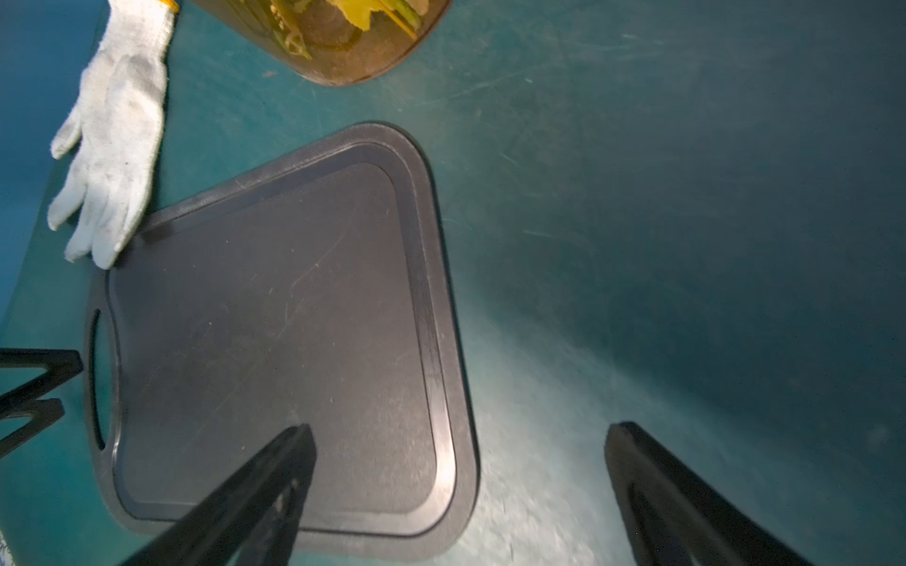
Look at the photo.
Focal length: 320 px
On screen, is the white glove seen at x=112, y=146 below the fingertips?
No.
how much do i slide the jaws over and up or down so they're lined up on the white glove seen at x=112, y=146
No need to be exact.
You'd go 269mm to the left and 63mm up.
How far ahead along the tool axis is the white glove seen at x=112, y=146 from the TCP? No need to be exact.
198mm along the approach axis.
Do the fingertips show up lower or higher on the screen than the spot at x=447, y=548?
In the picture, the fingertips appear higher than the spot at x=447, y=548.
